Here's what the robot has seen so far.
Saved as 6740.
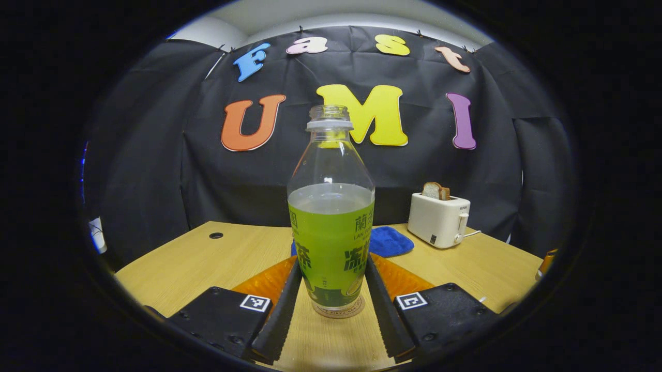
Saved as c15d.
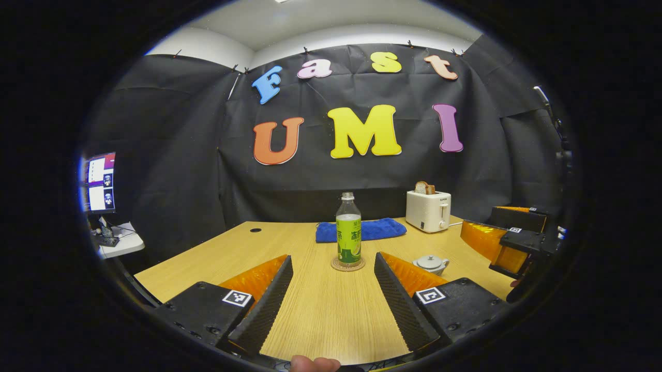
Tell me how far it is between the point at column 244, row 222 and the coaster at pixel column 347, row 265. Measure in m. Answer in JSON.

{"estimate_m": 0.702}

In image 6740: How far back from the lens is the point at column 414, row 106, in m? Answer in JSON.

{"estimate_m": 0.520}

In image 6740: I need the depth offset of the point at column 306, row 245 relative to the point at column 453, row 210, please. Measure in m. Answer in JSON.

{"estimate_m": -0.236}

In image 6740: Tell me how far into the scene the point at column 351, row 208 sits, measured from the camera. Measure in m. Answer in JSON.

{"estimate_m": 0.089}

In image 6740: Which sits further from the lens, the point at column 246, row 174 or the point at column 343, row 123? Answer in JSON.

{"estimate": "point at column 246, row 174"}

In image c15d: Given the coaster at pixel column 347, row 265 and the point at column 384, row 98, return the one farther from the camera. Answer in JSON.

{"estimate": "point at column 384, row 98"}

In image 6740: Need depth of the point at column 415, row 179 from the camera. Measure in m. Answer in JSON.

{"estimate_m": 0.550}

